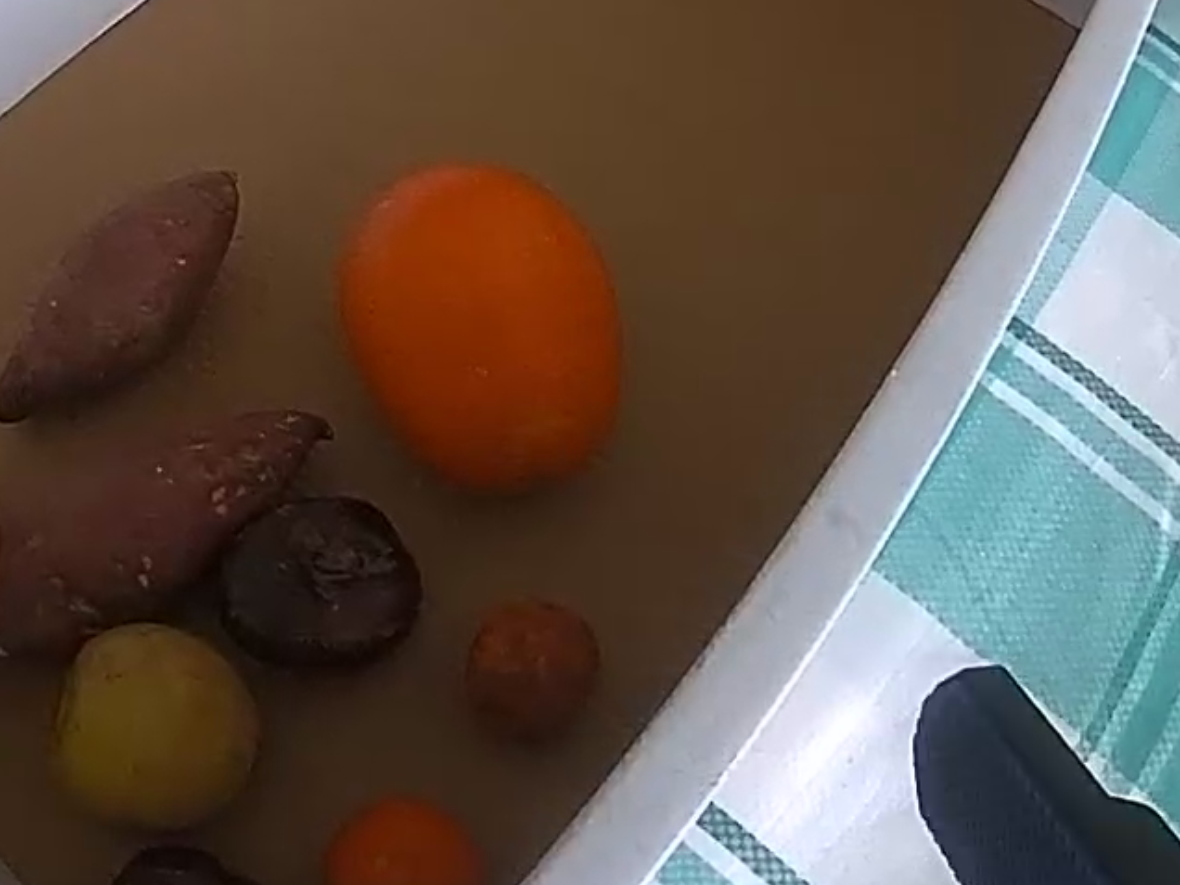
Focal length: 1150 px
Query: In a mirrored, selfie-style preview of this shot, which way from the small reddish-brown fruit at pixel (533, 663) is the yellow-green pear-like fruit at pixel (156, 724): right or left?
Result: Right
Query: Suppose the picture is reflected across a vertical line. Would the small reddish-brown fruit at pixel (533, 663) then sit to the right or left of the yellow-green pear-like fruit at pixel (156, 724)?
Result: Left
Query: From the camera's viewpoint, on which side of the brown sweet potato is the small orange tangerine at pixel (403, 872) located: left or right?
Result: Right
Query: Which side of centre, left or right, is the only one the brown sweet potato is absent from?
Result: Right
Query: A horizontal line sweeps down the photo from the top edge. Which of the yellow-green pear-like fruit at pixel (156, 724) or the brown sweet potato does it touch first?
Result: The brown sweet potato
